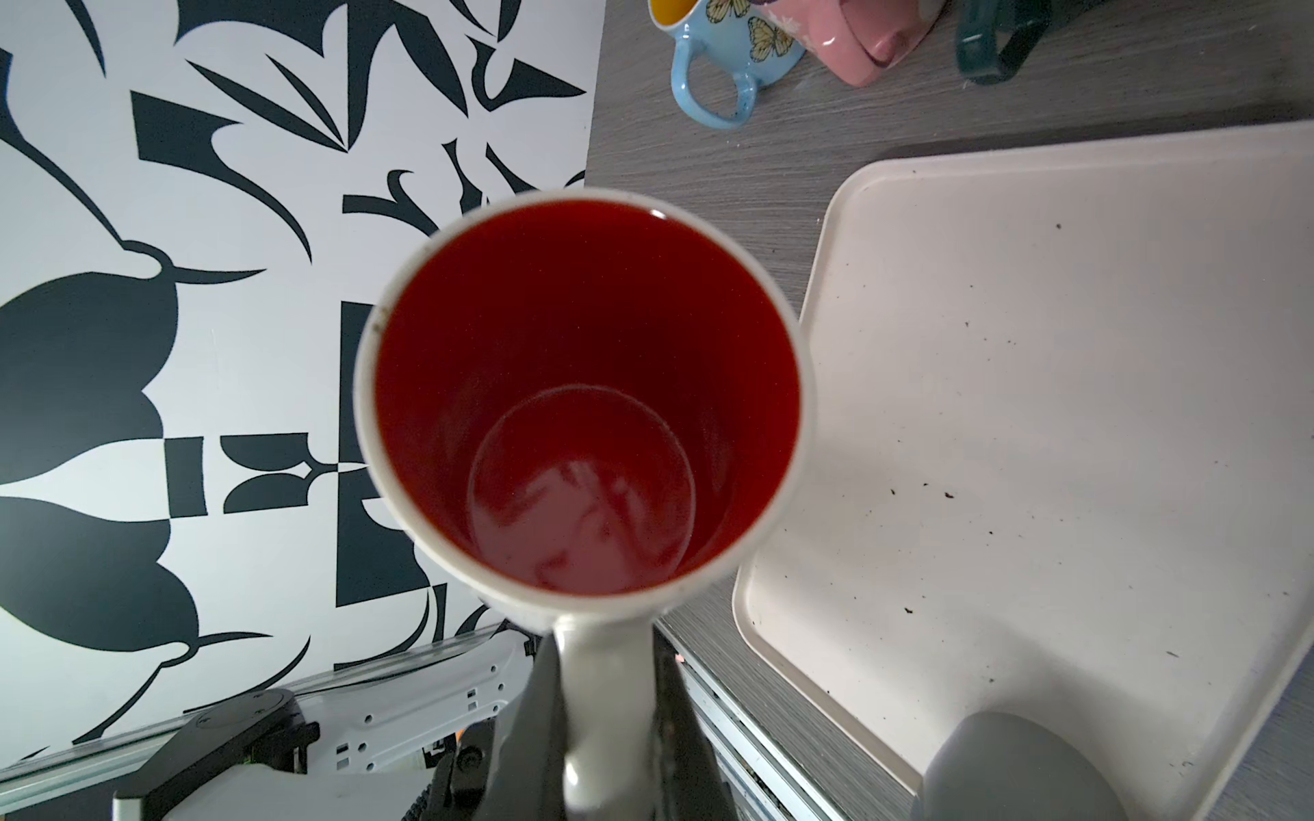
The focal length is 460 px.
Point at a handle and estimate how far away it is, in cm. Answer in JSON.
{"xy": [613, 696], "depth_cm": 8.0}
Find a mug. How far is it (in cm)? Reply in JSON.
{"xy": [714, 29], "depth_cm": 33.5}
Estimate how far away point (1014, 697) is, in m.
0.274
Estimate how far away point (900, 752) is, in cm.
32.5
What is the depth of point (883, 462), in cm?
33.3
